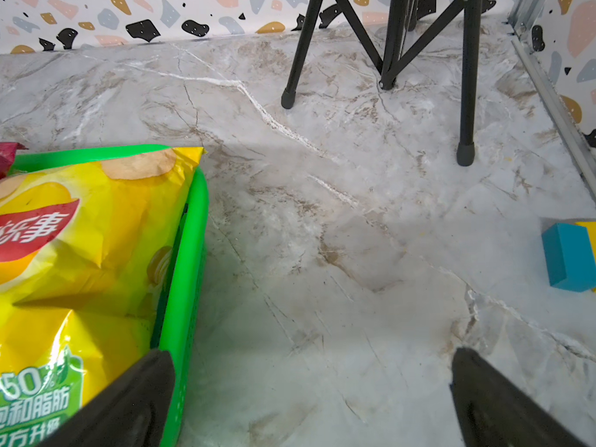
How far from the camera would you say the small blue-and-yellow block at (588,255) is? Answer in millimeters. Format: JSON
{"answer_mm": 250}

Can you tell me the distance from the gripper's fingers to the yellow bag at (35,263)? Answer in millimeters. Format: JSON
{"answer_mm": 152}

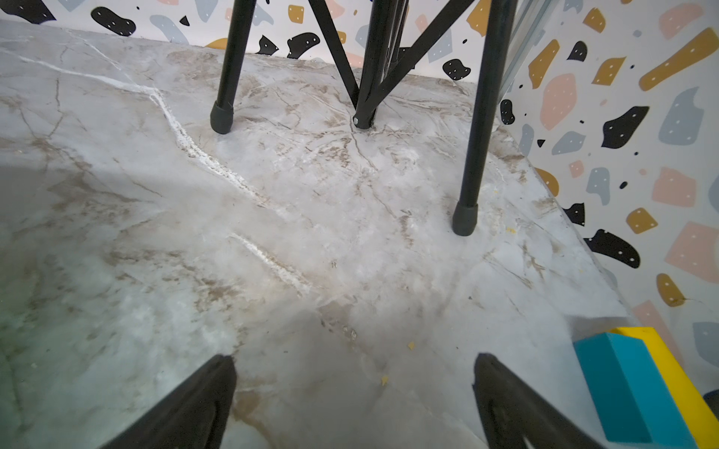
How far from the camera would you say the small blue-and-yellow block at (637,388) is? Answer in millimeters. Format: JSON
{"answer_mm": 136}

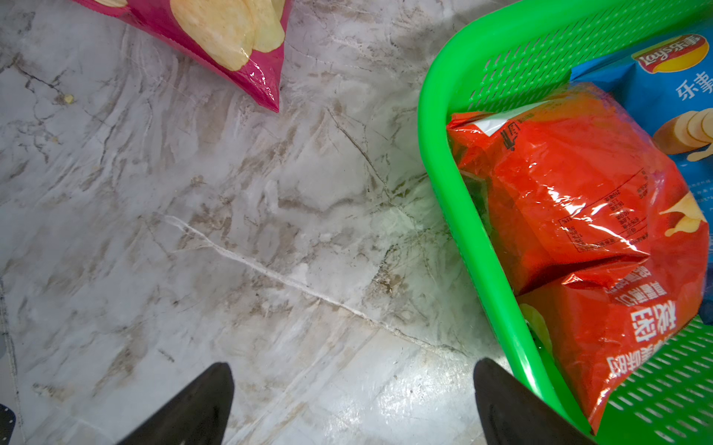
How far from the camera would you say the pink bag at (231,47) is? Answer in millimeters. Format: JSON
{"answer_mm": 184}

